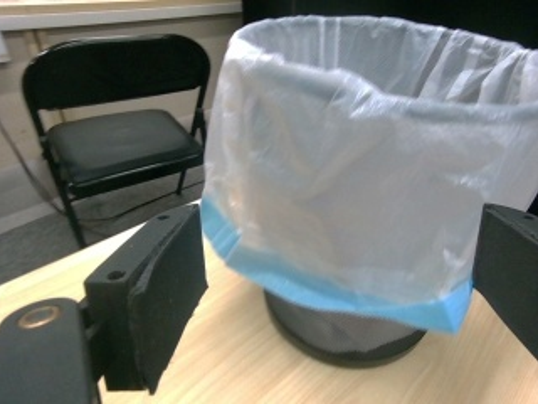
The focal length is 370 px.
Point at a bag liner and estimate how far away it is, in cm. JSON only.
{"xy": [367, 169], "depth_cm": 18.7}
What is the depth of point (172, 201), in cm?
157.9
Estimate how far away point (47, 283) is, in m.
0.40
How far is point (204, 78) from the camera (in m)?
1.05
